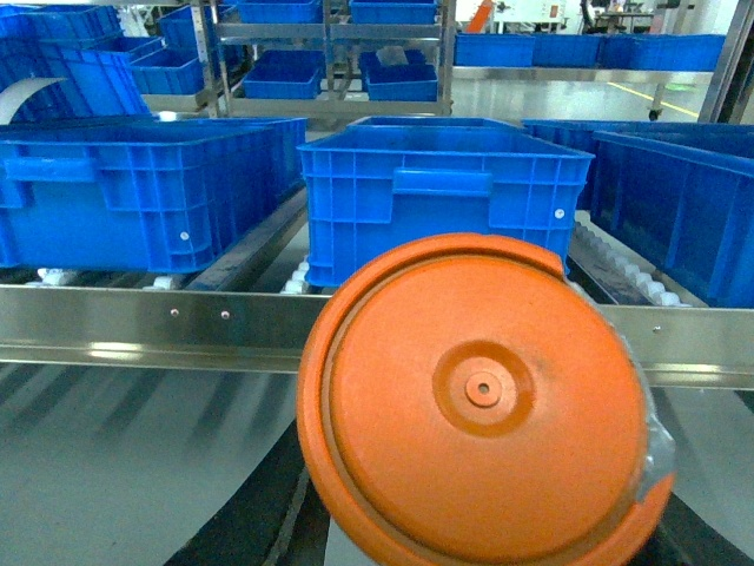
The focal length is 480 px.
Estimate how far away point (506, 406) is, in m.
0.064
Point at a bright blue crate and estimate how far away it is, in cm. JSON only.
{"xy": [681, 209], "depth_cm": 59.6}
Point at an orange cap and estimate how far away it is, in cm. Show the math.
Position in the image: (473, 412)
Edge pixels: (298, 400), (643, 400)
Apparent size = 643 - 298 = 345 px
True size ≈ 4.8 cm
Depth = focal length · true size / apparent size = 480 · 4.8 / 345 = 6.7 cm
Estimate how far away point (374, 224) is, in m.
0.530
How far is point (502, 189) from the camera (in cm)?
50.8
